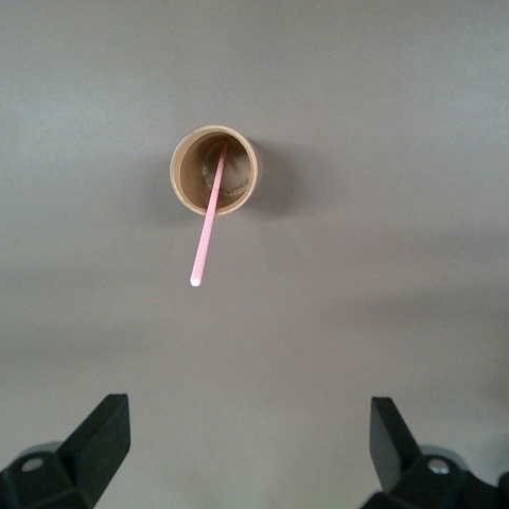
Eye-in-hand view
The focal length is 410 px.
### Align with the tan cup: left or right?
left

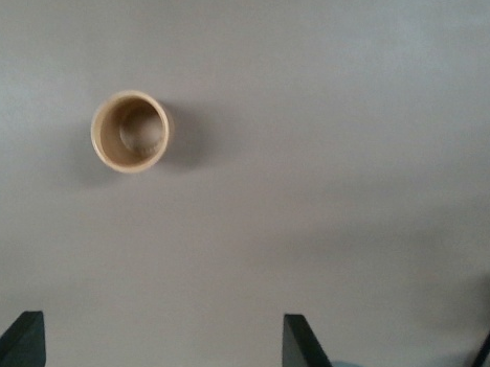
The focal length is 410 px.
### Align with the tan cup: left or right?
left

